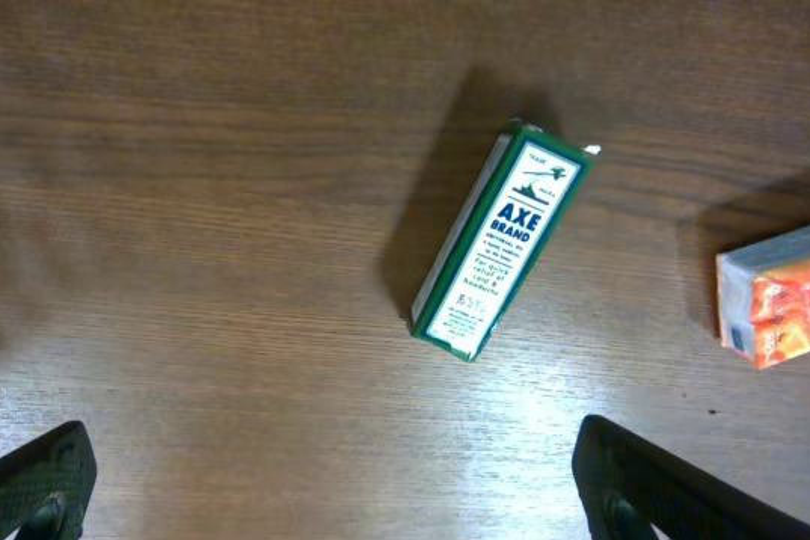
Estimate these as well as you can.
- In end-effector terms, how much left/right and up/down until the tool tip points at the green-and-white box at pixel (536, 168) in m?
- Right by 0.074m, then up by 0.028m.
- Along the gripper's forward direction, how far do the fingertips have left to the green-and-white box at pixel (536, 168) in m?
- 0.107m.
